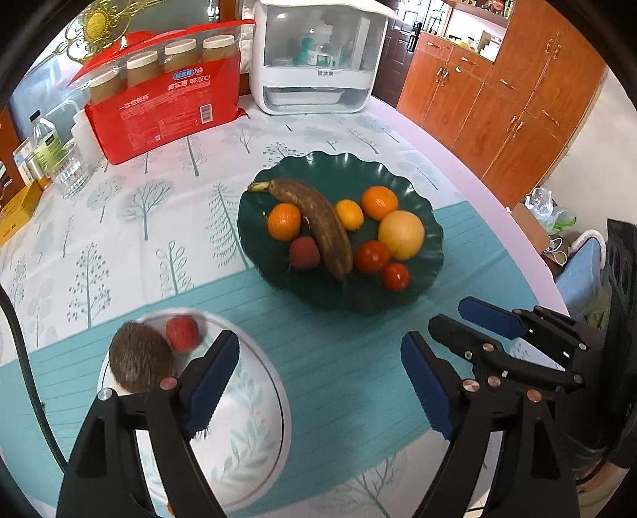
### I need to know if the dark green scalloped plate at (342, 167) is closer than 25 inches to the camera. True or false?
true

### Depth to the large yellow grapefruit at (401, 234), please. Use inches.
9.4 inches

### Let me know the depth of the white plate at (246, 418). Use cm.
17.4 centimetres

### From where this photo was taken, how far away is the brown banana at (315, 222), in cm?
24.2 centimetres

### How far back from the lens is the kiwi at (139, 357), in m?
0.137 metres

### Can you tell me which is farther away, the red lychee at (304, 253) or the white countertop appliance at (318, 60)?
the white countertop appliance

